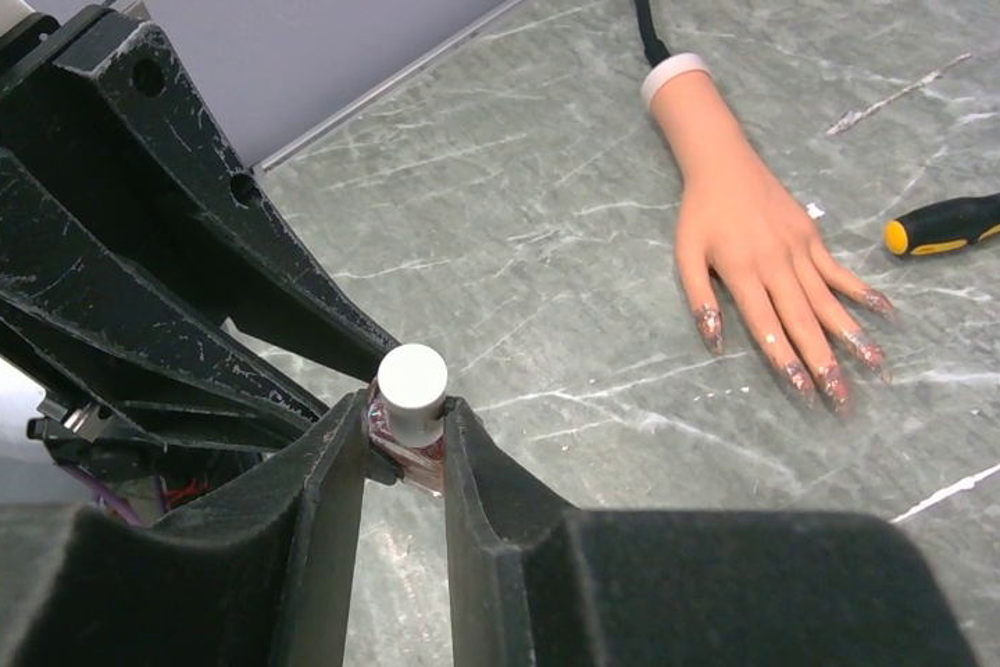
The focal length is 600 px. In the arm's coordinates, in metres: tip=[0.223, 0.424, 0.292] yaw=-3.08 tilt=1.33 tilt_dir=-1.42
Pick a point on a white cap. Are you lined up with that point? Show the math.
White cap: at (413, 368)
Spot straight below the gripper: (403, 406)
Error right in the image ≈ 0.008 m
Error up in the image ≈ 0.003 m
Image right, in the arm's axes = (cos(yaw), sin(yaw)) = (cos(-3.08), sin(-3.08)) = (-0.998, -0.062)
Image up, in the arm's axes = (-sin(yaw), cos(yaw)) = (0.062, -0.998)
Move = error right × image right + error up × image up = 0.008 × (-0.998, -0.062) + 0.003 × (0.062, -0.998) = (-0.008, -0.003) m
Target = tip + move = (0.223, 0.424) + (-0.008, -0.003) = (0.215, 0.421) m
Length of the move = √((-0.008)² + (-0.003)²) = 0.009 m
Lined up (within 0.02 m)? 0.009 < 0.02, so yes
